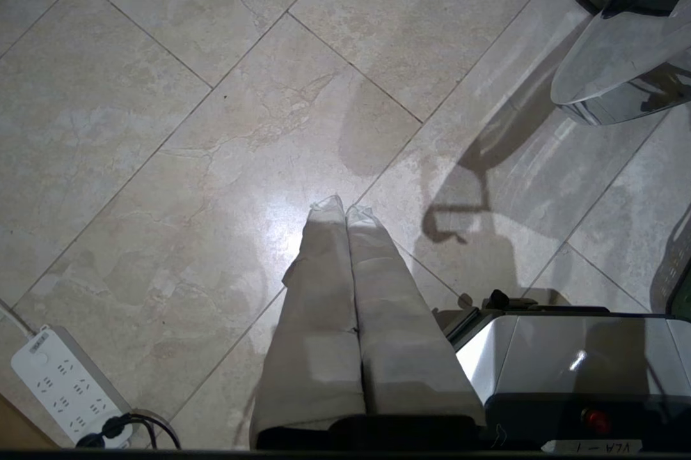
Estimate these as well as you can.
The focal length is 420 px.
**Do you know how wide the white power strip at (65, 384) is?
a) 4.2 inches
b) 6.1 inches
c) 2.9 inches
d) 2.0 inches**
a

